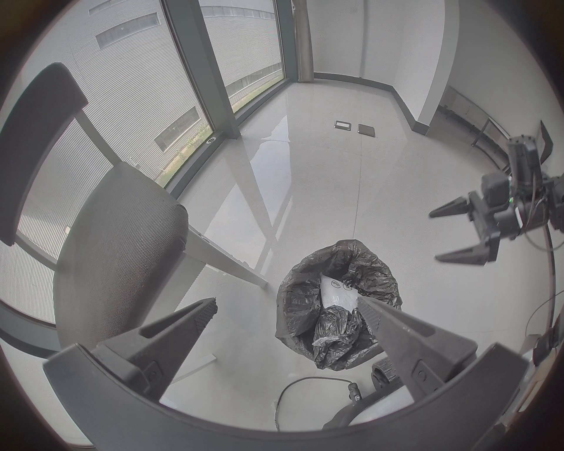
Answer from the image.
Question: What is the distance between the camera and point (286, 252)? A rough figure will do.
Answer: I'd say 55 centimetres.

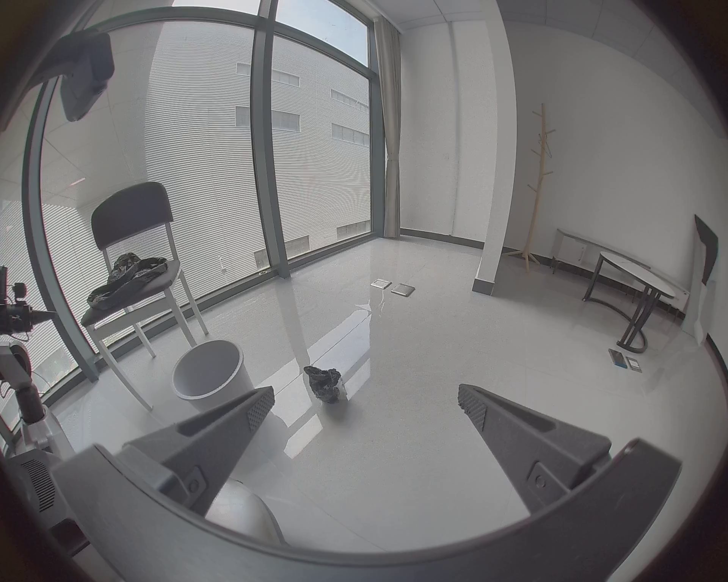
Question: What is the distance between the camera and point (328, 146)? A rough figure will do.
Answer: I'd say 160 centimetres.

